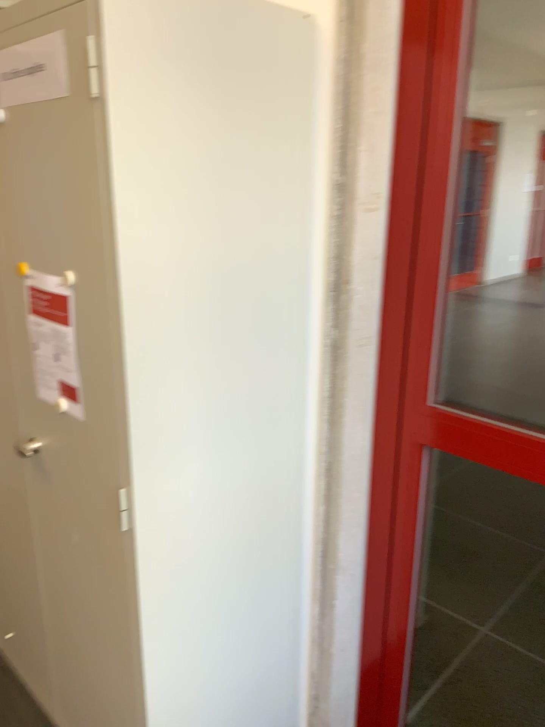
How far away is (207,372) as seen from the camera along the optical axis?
49.5 inches

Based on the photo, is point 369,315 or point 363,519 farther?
point 363,519

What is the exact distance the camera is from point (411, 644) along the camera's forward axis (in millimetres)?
2137

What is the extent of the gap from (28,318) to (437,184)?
0.90 metres

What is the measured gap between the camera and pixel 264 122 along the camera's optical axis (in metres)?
1.20

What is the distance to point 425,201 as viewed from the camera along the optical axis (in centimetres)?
126

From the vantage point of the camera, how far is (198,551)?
135cm

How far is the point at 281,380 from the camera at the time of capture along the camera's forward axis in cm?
143

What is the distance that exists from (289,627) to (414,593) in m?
0.36

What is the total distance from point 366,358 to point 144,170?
2.18 feet

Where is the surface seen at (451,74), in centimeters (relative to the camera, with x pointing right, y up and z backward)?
(35, 55, -117)

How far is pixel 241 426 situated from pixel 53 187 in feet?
2.06

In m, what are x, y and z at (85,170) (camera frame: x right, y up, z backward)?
(-0.32, 0.32, -1.03)

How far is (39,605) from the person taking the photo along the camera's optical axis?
68.3 inches

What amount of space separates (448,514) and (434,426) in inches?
69.7

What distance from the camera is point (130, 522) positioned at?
1.23 m

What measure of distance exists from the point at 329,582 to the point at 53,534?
0.72 metres

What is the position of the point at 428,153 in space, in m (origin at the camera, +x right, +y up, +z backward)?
(0.32, 0.41, -1.23)

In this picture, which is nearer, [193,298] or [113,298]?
[113,298]

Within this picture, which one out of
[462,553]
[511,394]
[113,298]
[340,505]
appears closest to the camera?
[113,298]

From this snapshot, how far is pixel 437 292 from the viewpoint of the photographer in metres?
1.30

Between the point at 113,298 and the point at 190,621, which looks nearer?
the point at 113,298

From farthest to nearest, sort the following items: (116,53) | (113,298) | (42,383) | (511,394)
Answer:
1. (511,394)
2. (42,383)
3. (113,298)
4. (116,53)
